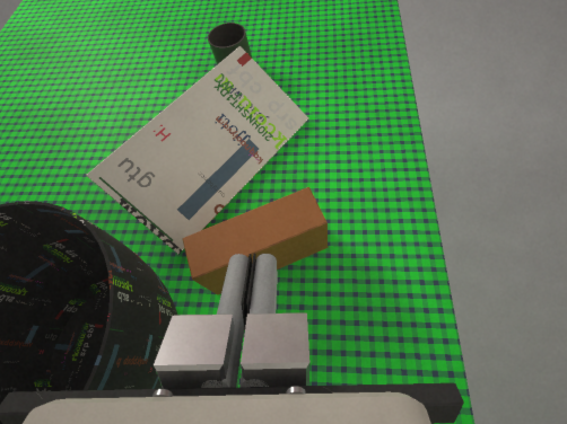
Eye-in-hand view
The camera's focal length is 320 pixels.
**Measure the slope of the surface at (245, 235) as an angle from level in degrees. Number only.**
0

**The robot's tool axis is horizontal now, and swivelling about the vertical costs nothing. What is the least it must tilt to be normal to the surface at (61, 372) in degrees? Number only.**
90

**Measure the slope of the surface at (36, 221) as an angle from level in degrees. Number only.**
89

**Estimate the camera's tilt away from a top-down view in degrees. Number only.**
26

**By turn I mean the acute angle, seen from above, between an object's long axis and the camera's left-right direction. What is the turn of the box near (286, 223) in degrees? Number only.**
21

